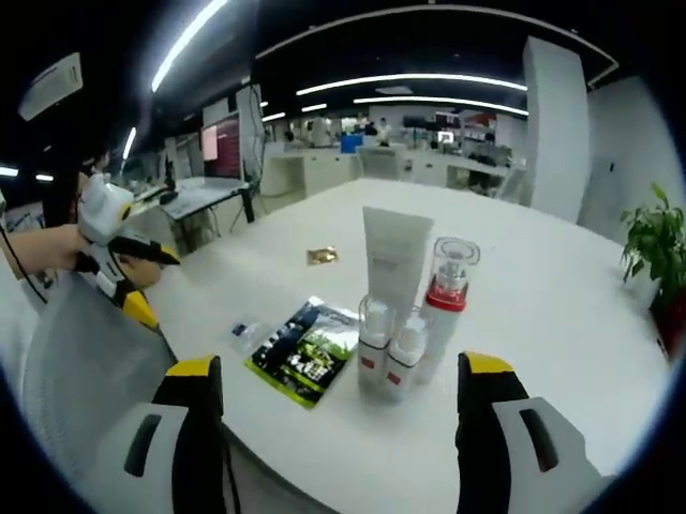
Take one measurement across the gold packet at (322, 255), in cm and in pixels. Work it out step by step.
Actual size ~ 6.4 cm
Endpoints: (308, 258), (336, 253)
Size in pixels = sqrt((336 - 308)**2 + (258 - 253)**2) = 28 px
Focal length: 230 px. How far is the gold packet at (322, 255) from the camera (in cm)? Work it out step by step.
Depth = focal length * actual size / size in pixels = 230 * 6.4 / 28 = 52.6 cm
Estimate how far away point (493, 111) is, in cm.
322.2
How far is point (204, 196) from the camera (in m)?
0.621
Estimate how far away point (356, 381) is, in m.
0.239
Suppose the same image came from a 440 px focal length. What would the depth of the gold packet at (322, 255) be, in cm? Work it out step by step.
Depth = focal length * actual size / size in pixels = 440 * 6.4 / 28 = 100.6 cm
